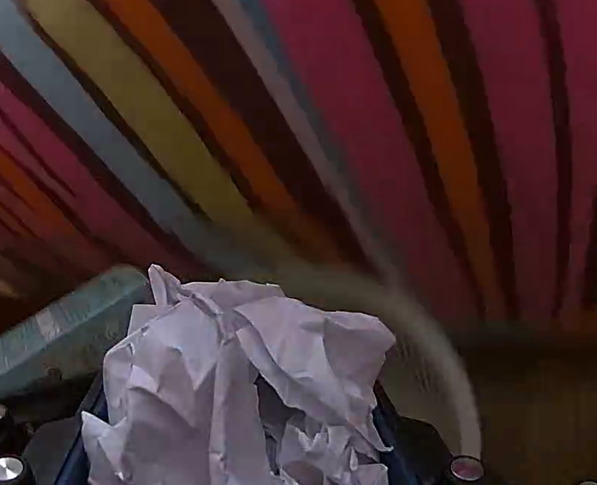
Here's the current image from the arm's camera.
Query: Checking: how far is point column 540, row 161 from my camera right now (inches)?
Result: Roughly 6.7 in.
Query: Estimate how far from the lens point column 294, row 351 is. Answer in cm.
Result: Roughly 9.4 cm.
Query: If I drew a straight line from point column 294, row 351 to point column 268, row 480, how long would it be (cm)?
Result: Roughly 2.7 cm.
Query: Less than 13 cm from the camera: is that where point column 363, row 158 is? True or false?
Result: False.
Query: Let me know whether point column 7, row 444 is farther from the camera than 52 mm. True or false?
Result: True.
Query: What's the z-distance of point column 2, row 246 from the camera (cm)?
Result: Roughly 36.8 cm.
